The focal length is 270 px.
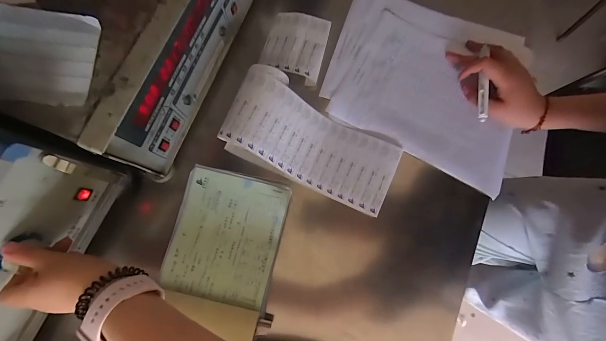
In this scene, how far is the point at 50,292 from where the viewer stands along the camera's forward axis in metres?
0.257

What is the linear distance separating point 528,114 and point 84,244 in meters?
0.665

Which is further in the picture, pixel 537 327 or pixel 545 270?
pixel 537 327

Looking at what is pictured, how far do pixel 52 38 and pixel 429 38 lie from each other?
531 millimetres

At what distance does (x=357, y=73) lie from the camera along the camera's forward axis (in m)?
0.451

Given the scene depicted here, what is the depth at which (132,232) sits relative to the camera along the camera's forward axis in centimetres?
48.9

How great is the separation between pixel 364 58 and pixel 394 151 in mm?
170

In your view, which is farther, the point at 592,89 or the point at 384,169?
the point at 592,89

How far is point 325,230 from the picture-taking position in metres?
0.761

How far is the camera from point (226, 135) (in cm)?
37.7

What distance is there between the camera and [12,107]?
11.39 inches

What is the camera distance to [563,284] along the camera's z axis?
1.407ft

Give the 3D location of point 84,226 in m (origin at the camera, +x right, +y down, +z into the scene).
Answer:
(-0.296, 0.075, 0.367)

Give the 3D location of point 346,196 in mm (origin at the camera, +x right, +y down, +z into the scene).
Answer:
(65, 39, 406)

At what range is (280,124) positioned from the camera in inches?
15.71

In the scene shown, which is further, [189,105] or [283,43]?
[283,43]

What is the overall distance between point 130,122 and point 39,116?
86 millimetres

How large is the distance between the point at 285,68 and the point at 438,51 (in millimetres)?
264

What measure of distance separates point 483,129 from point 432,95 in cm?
9.6

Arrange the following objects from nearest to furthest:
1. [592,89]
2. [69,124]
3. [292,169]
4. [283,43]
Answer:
[69,124] → [292,169] → [283,43] → [592,89]

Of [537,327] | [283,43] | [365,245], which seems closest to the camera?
[283,43]

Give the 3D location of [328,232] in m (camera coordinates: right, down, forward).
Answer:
(0.071, 0.173, 0.760)

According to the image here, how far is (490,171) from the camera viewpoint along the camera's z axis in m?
0.417
